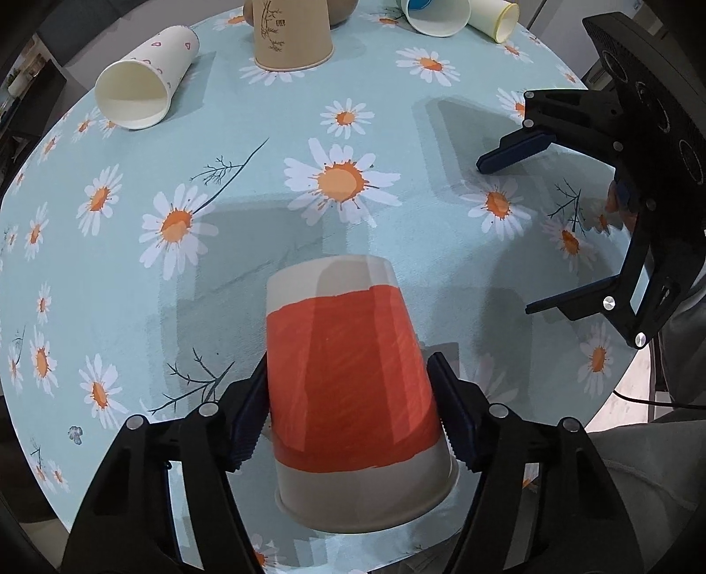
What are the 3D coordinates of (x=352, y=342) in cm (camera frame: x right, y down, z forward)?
(0.0, 1.6, 7.9)

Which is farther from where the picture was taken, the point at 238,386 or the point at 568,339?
the point at 568,339

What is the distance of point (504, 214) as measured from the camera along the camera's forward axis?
0.508 feet

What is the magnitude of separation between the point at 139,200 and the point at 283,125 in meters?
0.113

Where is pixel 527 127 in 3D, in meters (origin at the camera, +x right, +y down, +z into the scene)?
(0.111, -0.101, 0.123)

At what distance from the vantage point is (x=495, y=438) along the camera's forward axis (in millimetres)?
63

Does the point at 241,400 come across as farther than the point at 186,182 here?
No

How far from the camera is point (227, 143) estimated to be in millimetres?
148

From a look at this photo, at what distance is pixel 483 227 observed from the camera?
15.2 cm

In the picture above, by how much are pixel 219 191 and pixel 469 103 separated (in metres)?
0.202

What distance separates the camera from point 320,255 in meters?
0.141

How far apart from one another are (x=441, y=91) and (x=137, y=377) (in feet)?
0.989

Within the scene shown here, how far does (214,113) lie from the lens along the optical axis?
15.2 cm

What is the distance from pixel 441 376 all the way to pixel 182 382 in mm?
134

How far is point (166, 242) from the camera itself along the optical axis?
0.135 m

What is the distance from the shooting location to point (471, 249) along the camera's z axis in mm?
149

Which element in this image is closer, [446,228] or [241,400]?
[241,400]

